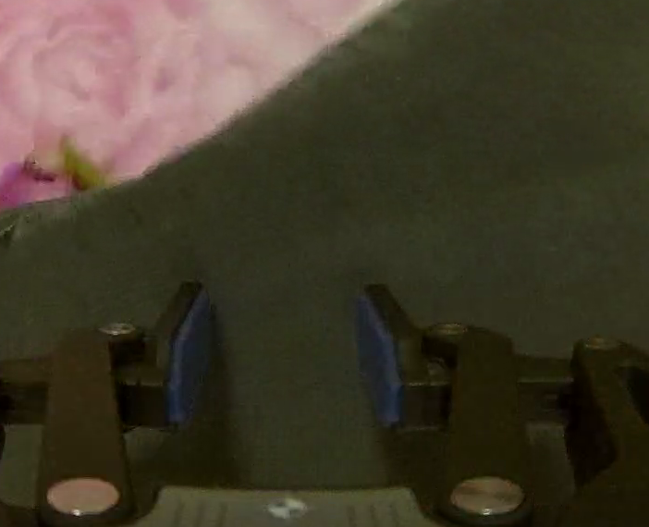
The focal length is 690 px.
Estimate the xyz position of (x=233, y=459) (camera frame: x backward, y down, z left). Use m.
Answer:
(-0.154, 0.046, 0.020)

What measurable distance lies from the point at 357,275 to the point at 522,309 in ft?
0.136

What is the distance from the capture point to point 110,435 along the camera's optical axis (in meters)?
0.073

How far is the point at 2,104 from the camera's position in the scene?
0.617ft

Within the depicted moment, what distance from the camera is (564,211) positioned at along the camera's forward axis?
16.8cm

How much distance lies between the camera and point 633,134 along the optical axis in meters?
0.170

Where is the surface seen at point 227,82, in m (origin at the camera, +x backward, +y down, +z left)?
(-0.185, -0.050, 0.027)

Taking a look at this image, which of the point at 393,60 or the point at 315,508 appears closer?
the point at 315,508

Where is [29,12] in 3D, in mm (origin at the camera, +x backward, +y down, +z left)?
(-195, -78, 95)

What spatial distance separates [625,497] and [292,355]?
0.103 meters

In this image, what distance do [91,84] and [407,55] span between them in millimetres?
91

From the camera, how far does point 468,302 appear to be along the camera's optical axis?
0.532 feet

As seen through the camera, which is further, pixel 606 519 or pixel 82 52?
pixel 82 52

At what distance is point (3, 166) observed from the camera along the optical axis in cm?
18.4

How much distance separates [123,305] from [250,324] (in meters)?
0.030

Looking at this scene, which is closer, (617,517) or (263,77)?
(617,517)

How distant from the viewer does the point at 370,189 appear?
16.9 cm

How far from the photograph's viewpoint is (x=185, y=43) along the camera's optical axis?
0.619ft

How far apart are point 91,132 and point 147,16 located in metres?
0.040

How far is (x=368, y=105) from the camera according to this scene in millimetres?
174

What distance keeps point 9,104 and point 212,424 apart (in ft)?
0.373
